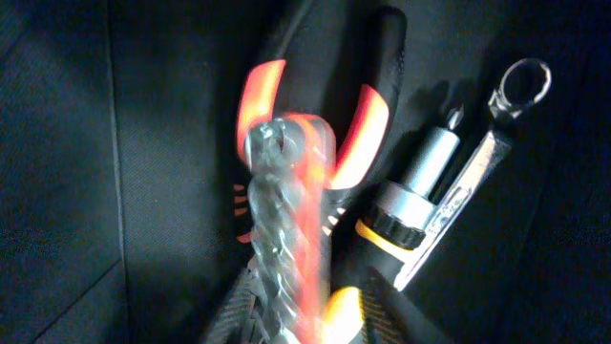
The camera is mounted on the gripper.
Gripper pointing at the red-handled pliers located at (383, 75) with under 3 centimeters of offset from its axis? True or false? False
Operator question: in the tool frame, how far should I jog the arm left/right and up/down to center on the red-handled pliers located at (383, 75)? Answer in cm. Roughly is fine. 3 centimeters to the right / 6 centimeters up
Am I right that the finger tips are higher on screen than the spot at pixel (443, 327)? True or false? True
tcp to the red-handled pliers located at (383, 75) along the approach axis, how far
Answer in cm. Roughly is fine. About 4 centimeters
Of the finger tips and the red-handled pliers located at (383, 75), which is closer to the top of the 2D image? The red-handled pliers located at (383, 75)
